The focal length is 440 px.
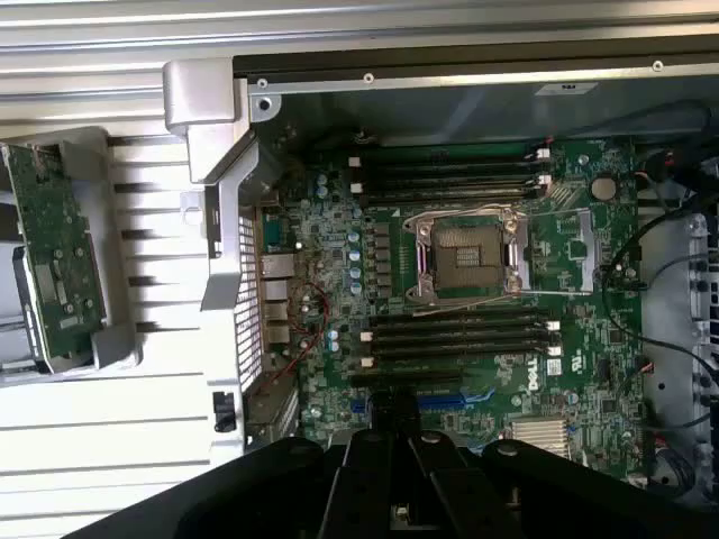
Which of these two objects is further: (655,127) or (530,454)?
(655,127)

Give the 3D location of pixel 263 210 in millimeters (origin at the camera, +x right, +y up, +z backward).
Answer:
(-75, 50, -349)

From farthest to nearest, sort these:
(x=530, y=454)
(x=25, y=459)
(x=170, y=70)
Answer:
(x=25, y=459) > (x=170, y=70) > (x=530, y=454)

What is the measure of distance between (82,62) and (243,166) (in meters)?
0.263

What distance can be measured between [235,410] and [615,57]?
247mm

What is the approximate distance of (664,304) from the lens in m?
0.358

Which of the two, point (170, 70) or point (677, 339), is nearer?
point (170, 70)

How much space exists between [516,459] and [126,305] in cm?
36.0

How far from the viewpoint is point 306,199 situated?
1.172 feet

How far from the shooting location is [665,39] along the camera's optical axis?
20.6 cm

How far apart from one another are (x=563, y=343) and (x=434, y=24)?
0.283 metres

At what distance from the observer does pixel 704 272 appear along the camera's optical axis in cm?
34.4

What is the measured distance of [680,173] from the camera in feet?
1.128

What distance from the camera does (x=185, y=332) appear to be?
1.238 feet

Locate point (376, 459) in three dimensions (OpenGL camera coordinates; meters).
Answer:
(0.004, -0.040, -0.096)

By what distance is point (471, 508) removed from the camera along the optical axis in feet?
0.251

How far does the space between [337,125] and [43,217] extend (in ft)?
0.718

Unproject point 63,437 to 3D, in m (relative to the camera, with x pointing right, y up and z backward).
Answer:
(-0.256, -0.142, -0.380)

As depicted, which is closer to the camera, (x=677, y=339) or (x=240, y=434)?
(x=240, y=434)

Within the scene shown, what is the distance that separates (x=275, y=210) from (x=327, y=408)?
167 millimetres

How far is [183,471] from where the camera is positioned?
378mm

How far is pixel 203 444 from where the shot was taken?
0.378m

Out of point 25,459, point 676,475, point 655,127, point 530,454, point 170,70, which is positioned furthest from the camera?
point 25,459
